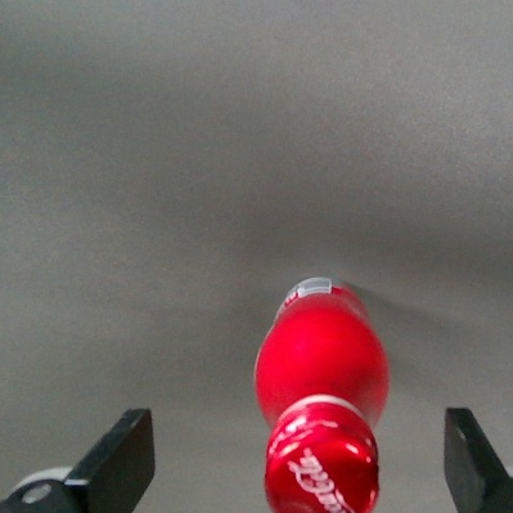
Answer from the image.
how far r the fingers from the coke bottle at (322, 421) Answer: 3 centimetres
